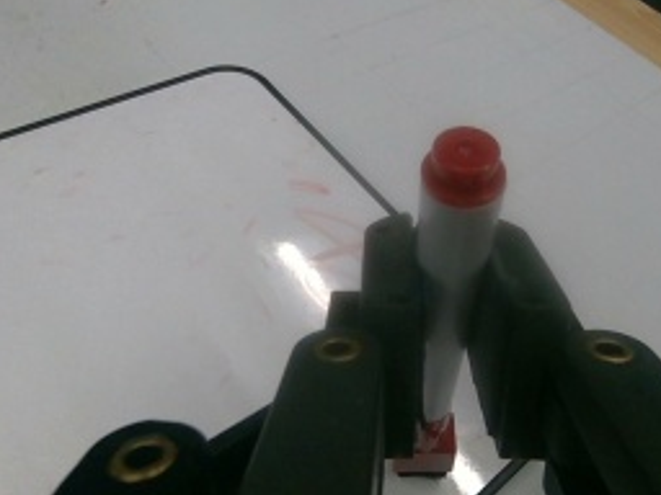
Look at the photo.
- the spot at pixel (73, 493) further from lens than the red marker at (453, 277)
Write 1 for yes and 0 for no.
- 0
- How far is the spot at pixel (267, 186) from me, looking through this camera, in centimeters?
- It's roughly 21.8 centimeters from the lens.
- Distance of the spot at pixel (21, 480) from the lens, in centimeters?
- The camera is 15.2 centimeters from the spot at pixel (21, 480).
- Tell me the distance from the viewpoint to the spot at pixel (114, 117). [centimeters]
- Roughly 23.4 centimeters from the viewpoint.
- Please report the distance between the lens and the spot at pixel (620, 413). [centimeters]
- It's roughly 5.7 centimeters from the lens.
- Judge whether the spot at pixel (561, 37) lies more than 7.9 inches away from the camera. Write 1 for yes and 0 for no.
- 1
